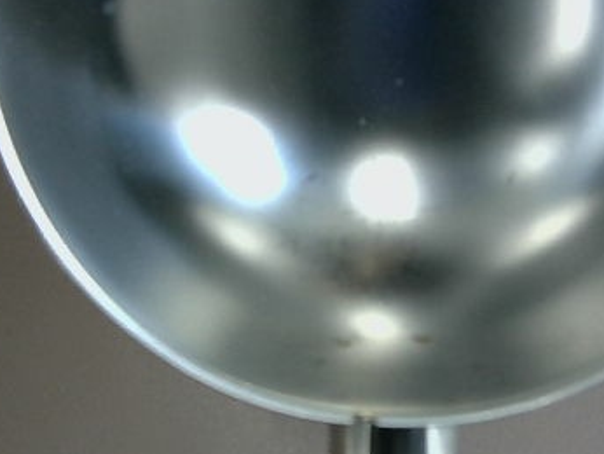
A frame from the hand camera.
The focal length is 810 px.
Q: Compute the depth of point <458, 433> in camera coordinates. Reply in plain English.
A: The distance between the lens and point <458, 433> is 20.1 cm.
Q: So how far away from us is point <587, 222> in this picture? Reply in plain English.
A: Measured from the camera, point <587, 222> is 12.4 cm away.
Q: What's the depth to point <292, 283>? Reply in plain English.
A: The scene depth at point <292, 283> is 12.4 cm.
Q: How far apart are point <587, 222> and point <458, 433> in real space, point to point? Reply in plain English.
A: In the real scene, point <587, 222> and point <458, 433> are separated by 9.4 cm, point to point.
Q: I want to know how far point <191, 70> is from point <42, 219>. Reply in plain English.
A: Measured point to point, point <191, 70> and point <42, 219> are 3.6 cm apart.
Q: Please tell me the depth of point <341, 287> as seen from the camera. Reply in plain English.
A: The estimated depth of point <341, 287> from the camera is 12.4 cm.
